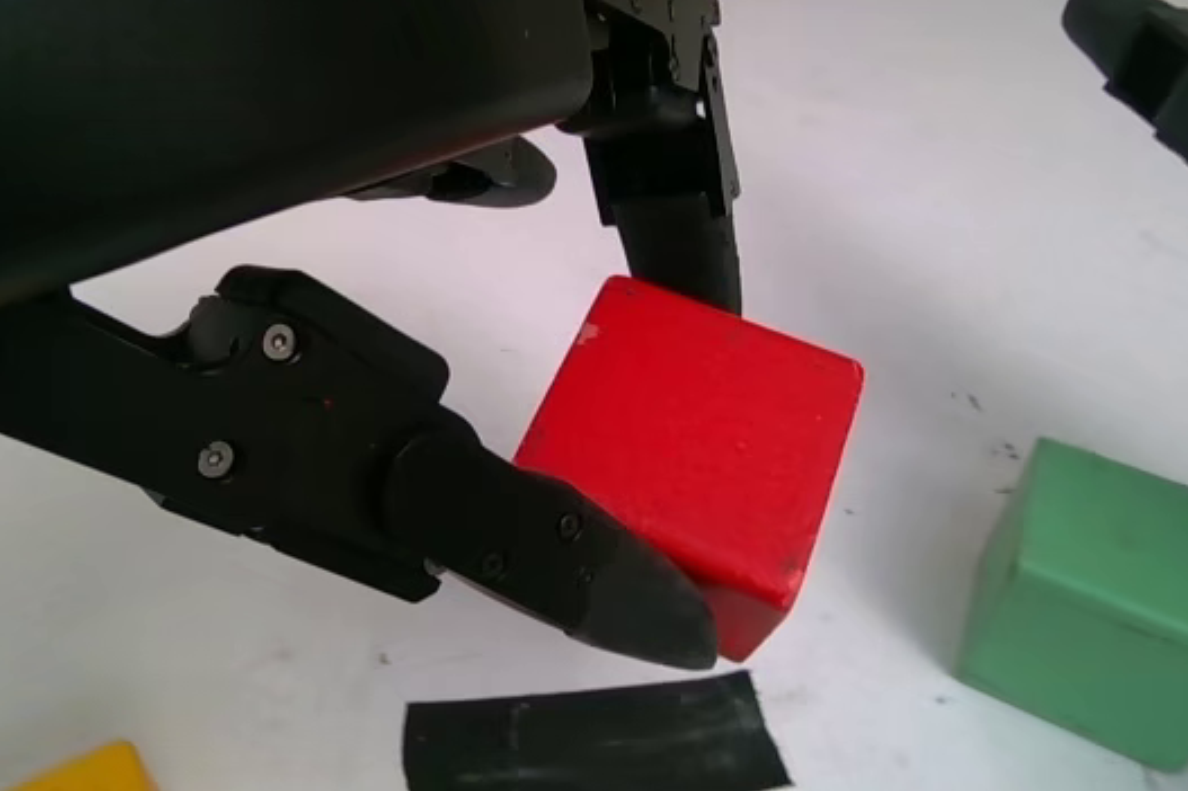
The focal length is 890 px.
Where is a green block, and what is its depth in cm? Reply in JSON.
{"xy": [1101, 629], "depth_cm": 17.8}
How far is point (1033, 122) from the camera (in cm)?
43.8
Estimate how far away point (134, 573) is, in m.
0.236
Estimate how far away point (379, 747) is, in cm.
19.8
